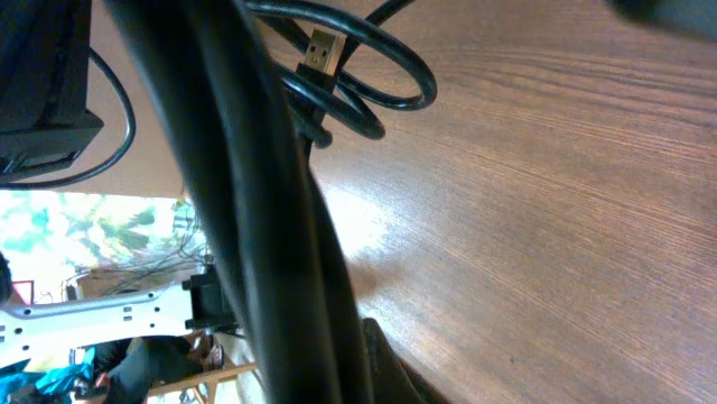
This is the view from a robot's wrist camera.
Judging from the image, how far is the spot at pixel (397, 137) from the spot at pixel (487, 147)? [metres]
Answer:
They're about 0.119 metres apart.
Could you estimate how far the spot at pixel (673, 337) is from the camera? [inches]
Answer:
Around 10.1 inches.
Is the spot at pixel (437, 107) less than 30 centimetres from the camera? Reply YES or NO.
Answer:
NO
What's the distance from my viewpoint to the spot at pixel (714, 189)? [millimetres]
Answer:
Its depth is about 245 millimetres.
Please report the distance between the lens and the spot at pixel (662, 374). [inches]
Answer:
Somewhere near 10.2 inches.
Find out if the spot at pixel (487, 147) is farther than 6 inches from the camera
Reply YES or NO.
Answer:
YES
